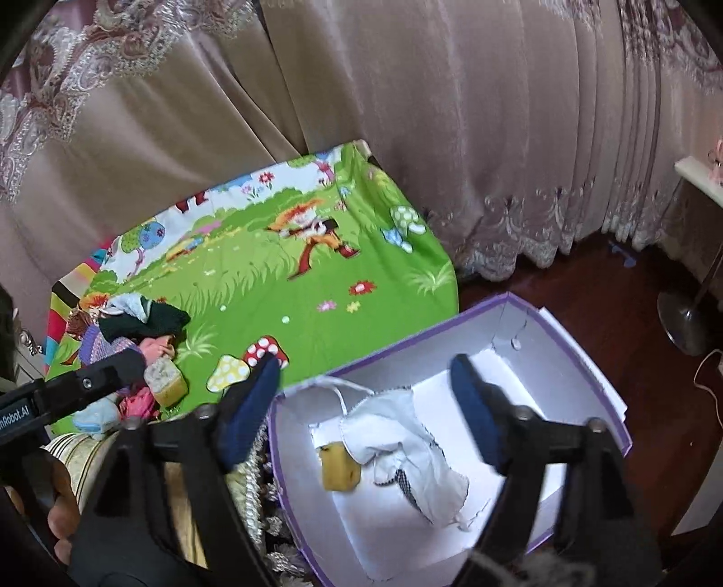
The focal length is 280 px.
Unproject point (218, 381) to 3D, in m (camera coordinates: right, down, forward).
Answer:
(-0.178, 0.122, 0.286)

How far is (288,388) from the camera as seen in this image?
262 millimetres

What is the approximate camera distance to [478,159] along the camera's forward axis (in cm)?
69.8

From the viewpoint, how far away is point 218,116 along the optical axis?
1.702 ft

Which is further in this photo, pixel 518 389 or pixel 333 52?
pixel 333 52

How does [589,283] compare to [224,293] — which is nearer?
[224,293]

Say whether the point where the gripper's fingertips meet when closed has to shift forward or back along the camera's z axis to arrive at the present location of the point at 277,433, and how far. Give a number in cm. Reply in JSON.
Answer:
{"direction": "forward", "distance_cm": 10.4}

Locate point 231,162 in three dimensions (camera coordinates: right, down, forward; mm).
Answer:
(-360, -316, 635)

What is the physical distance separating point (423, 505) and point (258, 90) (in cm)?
81.3

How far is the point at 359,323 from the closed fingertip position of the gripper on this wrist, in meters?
0.193

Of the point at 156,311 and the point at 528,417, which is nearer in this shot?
the point at 528,417

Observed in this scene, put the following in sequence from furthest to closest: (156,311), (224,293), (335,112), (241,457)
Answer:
(335,112) → (224,293) → (156,311) → (241,457)

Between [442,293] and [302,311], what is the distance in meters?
0.177

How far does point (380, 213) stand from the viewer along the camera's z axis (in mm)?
459

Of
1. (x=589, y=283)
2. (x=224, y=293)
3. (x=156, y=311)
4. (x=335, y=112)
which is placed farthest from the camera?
(x=589, y=283)

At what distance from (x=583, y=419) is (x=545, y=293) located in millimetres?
965

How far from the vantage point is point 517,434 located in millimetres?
63

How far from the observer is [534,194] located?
2.551 ft

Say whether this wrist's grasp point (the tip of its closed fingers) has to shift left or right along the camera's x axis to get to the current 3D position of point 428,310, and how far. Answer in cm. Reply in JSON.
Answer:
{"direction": "right", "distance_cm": 7.1}

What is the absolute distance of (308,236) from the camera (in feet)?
1.586

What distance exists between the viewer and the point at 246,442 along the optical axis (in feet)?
0.238

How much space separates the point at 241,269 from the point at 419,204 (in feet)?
1.748

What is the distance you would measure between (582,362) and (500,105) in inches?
26.03

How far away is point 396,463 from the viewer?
25.2 centimetres

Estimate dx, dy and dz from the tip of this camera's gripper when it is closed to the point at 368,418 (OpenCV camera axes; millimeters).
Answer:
(2, 112, 145)

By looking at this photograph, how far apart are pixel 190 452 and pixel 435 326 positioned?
0.263 meters

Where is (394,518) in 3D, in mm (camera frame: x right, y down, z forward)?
(32, 269, 228)
